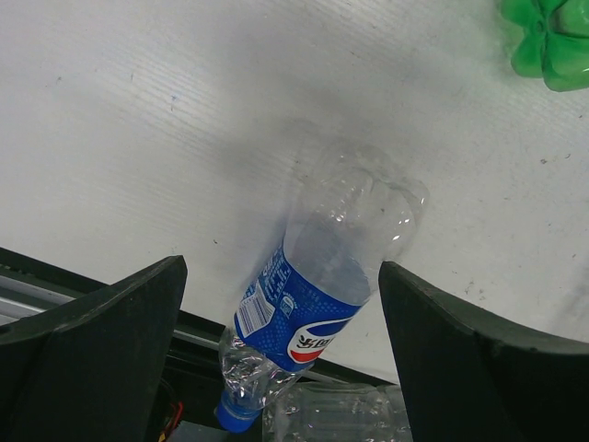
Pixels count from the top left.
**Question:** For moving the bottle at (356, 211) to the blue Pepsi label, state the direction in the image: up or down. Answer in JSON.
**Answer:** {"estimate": "down"}

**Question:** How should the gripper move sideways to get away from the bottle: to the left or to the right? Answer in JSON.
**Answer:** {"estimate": "left"}

